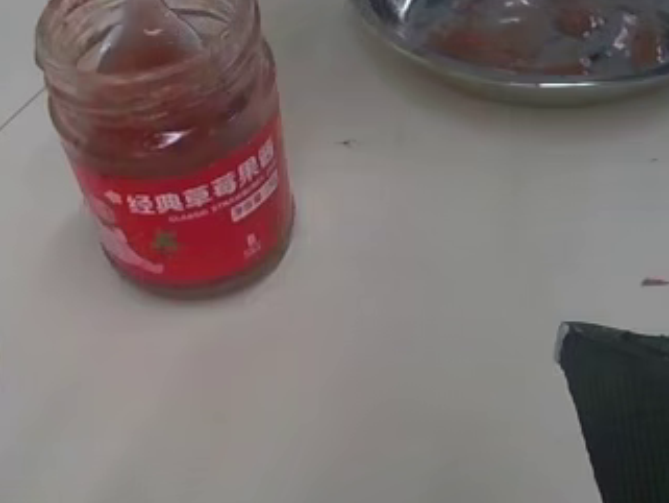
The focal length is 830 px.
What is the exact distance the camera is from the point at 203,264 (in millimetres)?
220

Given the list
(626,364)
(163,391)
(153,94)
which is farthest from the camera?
(163,391)

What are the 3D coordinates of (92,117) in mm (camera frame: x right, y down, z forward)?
(-56, -31, 186)

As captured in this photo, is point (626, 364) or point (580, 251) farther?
point (580, 251)

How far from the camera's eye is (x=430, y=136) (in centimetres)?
28.3

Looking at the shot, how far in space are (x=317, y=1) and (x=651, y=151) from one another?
148 mm

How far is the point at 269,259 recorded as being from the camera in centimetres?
23.7

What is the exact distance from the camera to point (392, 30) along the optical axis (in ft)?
0.980

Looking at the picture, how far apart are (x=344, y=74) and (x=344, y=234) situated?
82 mm

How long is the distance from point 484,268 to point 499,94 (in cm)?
6.8

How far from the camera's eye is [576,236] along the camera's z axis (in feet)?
0.815

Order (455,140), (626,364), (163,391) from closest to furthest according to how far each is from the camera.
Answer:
(626,364)
(163,391)
(455,140)

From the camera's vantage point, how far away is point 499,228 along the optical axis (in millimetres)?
253

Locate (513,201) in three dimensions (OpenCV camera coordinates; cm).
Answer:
(5.3, -1.5, 26.0)

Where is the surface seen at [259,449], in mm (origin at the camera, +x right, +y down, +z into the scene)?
(-19, 50, 205)

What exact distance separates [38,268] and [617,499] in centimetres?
20.3

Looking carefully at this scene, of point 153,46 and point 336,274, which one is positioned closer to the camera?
point 153,46

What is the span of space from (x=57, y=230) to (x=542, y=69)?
17.3cm

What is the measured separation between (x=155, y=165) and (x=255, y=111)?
0.029 m

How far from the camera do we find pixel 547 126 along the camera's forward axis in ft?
0.927

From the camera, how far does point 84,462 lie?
8.03 inches

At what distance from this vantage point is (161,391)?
0.219m

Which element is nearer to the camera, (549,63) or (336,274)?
(336,274)
